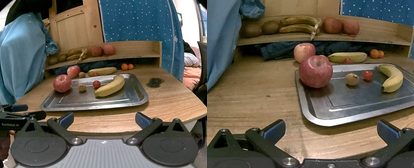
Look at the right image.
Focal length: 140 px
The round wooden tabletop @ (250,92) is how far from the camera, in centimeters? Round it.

Looks like 27 cm.

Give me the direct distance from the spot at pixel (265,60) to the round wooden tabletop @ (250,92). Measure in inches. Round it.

approx 7 in

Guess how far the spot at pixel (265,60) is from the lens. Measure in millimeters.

427 mm or so.

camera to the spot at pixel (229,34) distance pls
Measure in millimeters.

That's 325 mm.

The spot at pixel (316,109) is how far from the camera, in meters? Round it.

The camera is 0.22 m from the spot at pixel (316,109).

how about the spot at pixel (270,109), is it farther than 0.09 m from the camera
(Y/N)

Y

